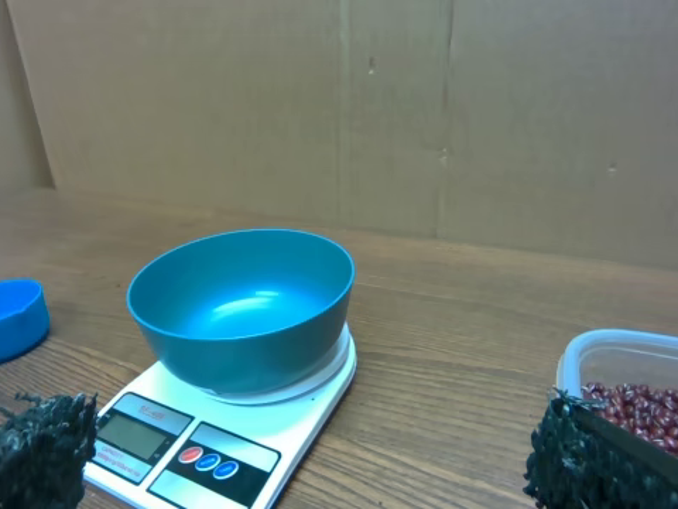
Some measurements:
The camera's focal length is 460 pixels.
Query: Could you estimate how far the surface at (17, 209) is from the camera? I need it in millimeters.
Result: Approximately 845 millimeters.
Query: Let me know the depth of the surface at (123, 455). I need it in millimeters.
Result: Approximately 298 millimeters.
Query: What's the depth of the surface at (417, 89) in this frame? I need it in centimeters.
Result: Approximately 58.4 centimeters.
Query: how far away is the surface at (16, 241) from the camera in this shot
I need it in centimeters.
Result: Approximately 69.3 centimeters.
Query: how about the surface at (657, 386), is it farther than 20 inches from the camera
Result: No.
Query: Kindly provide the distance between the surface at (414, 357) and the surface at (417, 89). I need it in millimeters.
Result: Approximately 348 millimeters.
